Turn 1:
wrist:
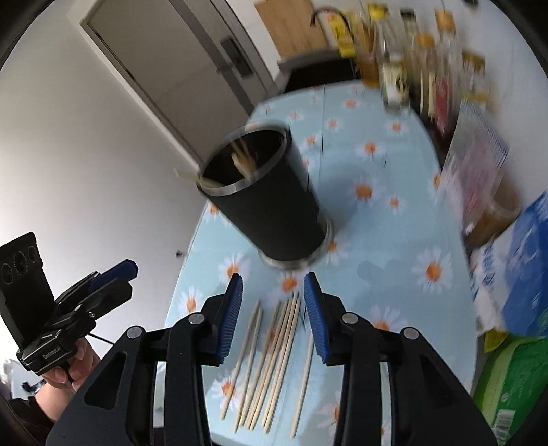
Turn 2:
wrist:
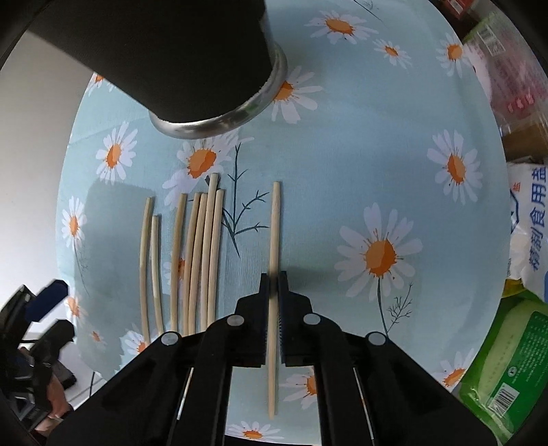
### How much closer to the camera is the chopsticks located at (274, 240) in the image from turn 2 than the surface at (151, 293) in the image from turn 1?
113.5 cm

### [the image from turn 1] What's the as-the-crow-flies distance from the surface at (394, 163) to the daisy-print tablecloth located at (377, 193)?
7.4 cm

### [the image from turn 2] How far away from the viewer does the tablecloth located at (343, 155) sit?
12.2 cm

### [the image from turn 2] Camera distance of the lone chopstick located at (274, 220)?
12.8 cm

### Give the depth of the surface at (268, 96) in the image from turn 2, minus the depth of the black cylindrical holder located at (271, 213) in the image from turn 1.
-7.1 cm

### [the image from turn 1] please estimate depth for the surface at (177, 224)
155.9 cm

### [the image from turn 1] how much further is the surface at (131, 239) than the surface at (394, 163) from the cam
87.1 cm

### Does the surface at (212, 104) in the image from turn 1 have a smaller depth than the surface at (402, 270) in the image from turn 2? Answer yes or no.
No

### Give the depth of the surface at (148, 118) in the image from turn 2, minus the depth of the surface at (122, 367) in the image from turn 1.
9.0 cm

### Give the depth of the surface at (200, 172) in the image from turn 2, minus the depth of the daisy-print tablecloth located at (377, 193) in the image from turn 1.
-15.6 cm

